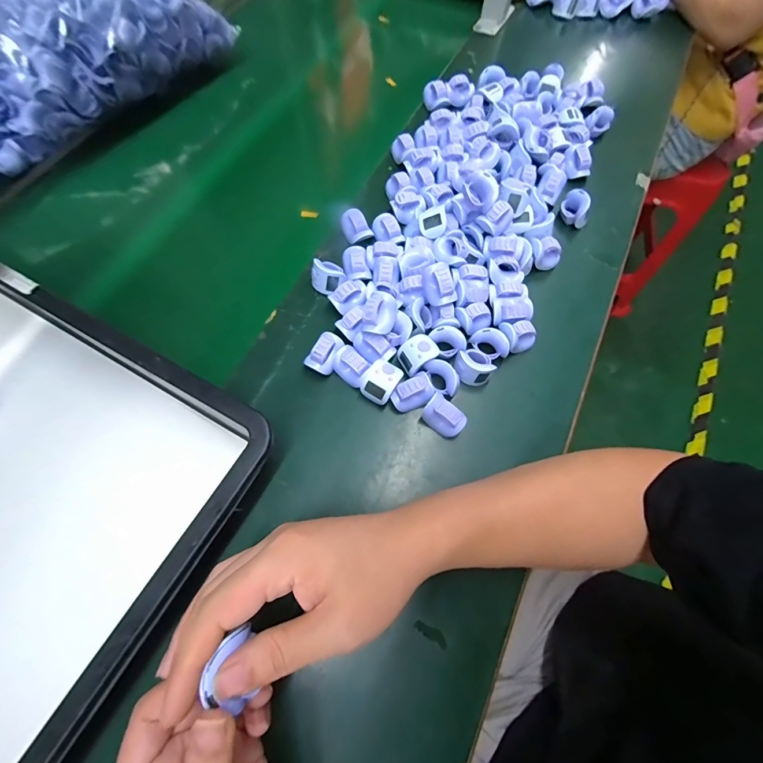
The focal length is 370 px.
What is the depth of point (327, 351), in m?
0.360
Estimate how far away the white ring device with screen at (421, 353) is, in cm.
37.2
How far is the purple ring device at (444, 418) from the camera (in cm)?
35.6
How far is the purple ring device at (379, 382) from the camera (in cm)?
36.5
